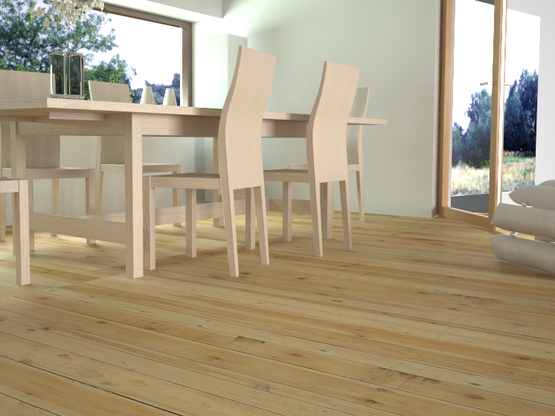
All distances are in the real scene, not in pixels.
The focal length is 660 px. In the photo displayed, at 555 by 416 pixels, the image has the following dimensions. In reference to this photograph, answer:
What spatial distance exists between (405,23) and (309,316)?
11.9ft

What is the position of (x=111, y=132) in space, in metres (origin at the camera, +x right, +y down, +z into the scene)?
(-0.73, -0.34, 2.95)

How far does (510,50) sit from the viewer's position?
28.4 m

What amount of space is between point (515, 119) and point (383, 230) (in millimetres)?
26844

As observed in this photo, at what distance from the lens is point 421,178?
5275 mm

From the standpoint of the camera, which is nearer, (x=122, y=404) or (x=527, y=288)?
(x=122, y=404)

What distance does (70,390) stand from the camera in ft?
5.32

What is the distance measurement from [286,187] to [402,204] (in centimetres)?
174

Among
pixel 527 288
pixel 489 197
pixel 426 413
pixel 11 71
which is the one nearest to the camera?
pixel 426 413

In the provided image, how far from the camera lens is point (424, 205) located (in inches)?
208

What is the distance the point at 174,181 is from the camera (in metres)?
3.02

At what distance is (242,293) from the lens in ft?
8.67

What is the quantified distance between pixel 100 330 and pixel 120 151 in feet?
9.09

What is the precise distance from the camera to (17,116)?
3.25 m

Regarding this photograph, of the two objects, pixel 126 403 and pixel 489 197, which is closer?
pixel 126 403

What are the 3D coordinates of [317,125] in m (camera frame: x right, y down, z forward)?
(0.21, -0.44, 3.45)

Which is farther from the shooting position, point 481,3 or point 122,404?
point 481,3

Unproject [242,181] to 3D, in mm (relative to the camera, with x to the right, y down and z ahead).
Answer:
(-159, -122, 3038)

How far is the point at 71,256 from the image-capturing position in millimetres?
3457

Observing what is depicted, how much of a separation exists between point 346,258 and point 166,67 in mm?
3674

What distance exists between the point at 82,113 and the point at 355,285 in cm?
139

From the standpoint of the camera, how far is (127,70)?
19.7 ft

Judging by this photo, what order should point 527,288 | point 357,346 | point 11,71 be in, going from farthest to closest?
point 11,71 > point 527,288 > point 357,346
